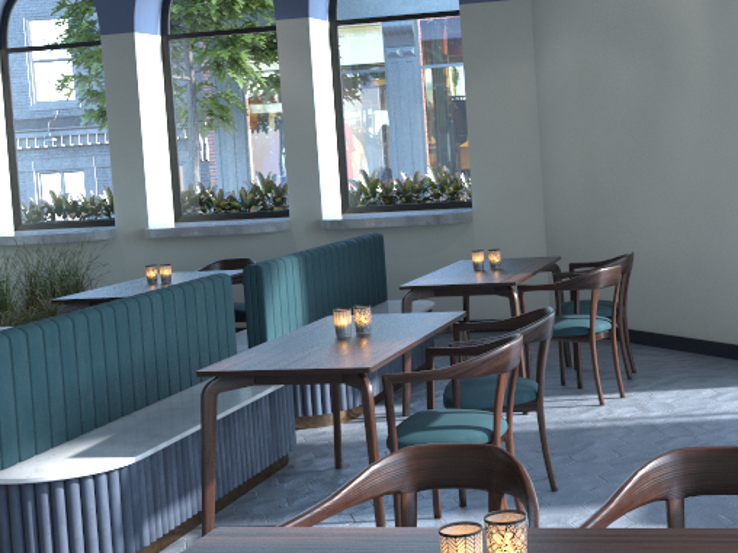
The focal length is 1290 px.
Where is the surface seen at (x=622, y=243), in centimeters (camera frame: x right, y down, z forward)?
(187, -24, 941)

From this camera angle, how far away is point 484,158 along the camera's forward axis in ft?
34.1

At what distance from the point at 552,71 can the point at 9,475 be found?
6.19 meters

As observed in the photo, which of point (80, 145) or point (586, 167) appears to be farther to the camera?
point (80, 145)

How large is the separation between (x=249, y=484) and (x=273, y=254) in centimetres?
505

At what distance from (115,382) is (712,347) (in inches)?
175

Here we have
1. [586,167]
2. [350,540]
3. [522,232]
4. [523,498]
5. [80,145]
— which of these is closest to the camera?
[350,540]

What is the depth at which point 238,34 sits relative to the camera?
11472 millimetres

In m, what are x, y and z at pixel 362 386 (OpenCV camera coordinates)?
(-0.02, 0.41, 4.85)

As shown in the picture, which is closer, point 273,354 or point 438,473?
point 438,473

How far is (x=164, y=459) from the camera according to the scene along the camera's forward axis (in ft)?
17.5

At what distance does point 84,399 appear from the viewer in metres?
5.55

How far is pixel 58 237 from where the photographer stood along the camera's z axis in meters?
11.4

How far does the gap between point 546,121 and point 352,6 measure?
2.16 metres

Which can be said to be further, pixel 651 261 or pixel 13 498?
pixel 651 261

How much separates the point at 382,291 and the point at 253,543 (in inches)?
260

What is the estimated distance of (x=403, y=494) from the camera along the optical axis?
3.33 metres

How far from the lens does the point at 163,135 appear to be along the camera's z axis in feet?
38.4

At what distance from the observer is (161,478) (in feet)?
17.4

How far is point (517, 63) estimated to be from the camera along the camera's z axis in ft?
33.6

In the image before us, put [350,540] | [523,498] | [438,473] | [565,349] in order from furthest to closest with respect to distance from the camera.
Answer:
[565,349] > [438,473] > [523,498] > [350,540]

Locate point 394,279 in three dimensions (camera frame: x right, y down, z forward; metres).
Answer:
(0.22, 0.02, 10.77)

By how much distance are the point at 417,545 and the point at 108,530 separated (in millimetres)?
2610
